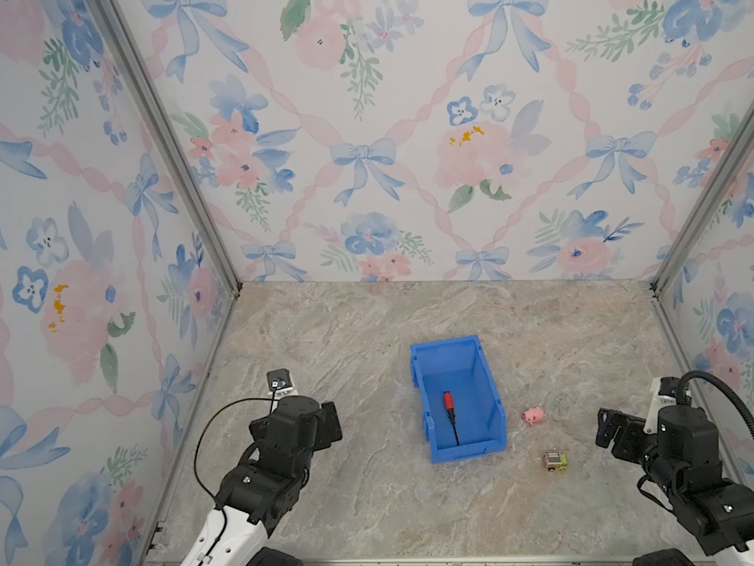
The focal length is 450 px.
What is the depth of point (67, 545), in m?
0.682
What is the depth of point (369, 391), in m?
1.017
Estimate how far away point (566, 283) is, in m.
1.235
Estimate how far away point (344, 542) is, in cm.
82.0
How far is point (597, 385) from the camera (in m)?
1.028
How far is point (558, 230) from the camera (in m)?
1.127
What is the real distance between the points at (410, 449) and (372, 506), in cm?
13.5
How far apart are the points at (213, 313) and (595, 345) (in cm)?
98.5
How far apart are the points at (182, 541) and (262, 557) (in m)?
0.250
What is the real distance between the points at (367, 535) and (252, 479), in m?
0.356
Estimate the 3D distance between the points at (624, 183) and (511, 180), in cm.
26.2
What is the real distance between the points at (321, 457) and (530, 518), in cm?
42.9
